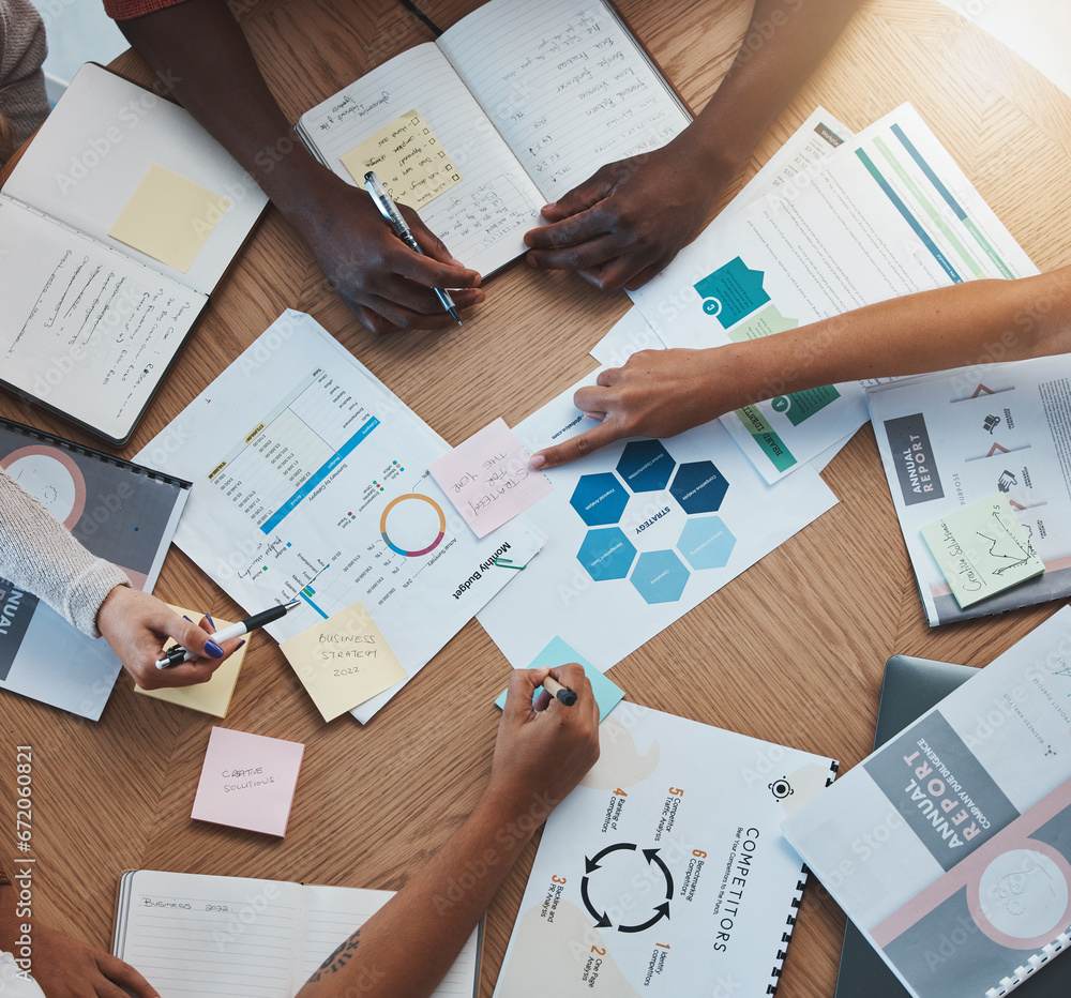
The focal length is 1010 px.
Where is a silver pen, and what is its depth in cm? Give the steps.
Position in the image: (403, 231)
Edges: (366, 174), (461, 323)
Apparent span = sqrt((461 - 366)^2 + (323 - 174)^2) = 177 px
Physical span ≈ 14.2 cm
Depth = focal length * physical span / apparent span = 1010 * 14.2 / 177 = 81.0 cm
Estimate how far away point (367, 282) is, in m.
0.819
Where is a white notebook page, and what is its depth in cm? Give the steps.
Position in the image: (464, 137)
Edges: (359, 79), (524, 246)
Apparent span = sqrt((524 - 359)^2 + (246 - 79)^2) = 235 px
Physical span ≈ 19.9 cm
Depth = focal length * physical span / apparent span = 1010 * 19.9 / 235 = 85.5 cm
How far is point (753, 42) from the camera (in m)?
0.852
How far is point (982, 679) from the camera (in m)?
0.779
